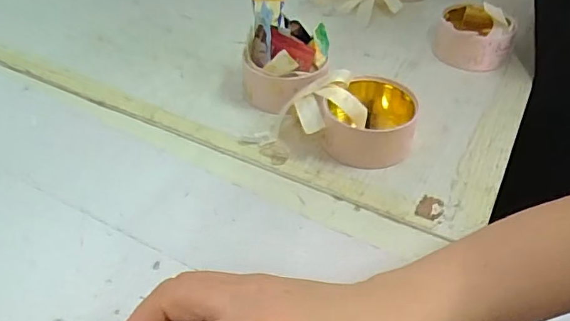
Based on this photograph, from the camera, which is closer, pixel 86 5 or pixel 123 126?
pixel 123 126

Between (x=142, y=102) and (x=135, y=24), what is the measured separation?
16.3 centimetres

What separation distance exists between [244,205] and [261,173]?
0.129 ft

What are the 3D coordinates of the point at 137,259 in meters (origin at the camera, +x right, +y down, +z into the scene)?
(-0.105, 0.070, 0.353)

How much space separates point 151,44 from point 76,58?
81 millimetres

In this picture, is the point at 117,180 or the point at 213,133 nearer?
the point at 117,180

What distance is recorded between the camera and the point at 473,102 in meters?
0.494

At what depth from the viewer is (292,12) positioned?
0.653 meters

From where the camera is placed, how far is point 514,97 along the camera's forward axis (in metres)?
0.500

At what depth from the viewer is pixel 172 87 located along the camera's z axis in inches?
20.32

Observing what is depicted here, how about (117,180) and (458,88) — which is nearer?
(117,180)

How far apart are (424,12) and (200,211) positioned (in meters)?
0.436

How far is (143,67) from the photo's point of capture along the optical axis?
1.772 feet

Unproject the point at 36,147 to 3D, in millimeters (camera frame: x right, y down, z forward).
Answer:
(-217, -11, 440)

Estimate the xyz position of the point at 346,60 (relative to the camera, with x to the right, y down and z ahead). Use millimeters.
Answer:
(69, -111, 555)

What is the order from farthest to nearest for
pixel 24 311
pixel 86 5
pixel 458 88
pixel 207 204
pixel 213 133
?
pixel 86 5 → pixel 458 88 → pixel 213 133 → pixel 207 204 → pixel 24 311

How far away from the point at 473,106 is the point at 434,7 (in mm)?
241

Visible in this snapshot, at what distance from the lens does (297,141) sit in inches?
17.74

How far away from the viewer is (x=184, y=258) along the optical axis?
1.165 feet

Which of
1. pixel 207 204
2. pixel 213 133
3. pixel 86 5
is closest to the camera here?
pixel 207 204

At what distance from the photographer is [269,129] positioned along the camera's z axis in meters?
0.458

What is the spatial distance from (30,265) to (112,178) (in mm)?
92

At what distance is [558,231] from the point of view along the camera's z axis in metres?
0.309
